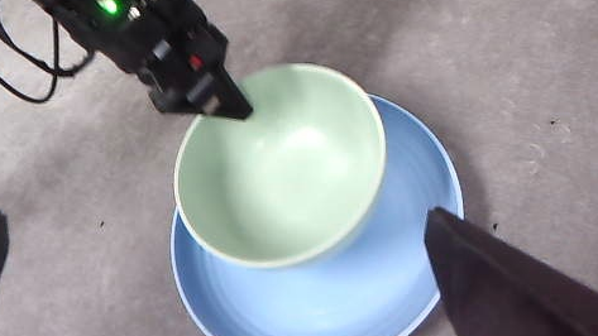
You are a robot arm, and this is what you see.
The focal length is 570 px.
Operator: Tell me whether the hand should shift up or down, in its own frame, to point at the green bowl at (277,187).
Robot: down
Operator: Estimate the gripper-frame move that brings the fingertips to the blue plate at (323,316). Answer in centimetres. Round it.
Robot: 7 right; 19 down; 18 forward
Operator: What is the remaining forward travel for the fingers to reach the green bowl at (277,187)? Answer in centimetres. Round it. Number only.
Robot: 24
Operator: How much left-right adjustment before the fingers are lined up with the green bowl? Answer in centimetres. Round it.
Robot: 4 right
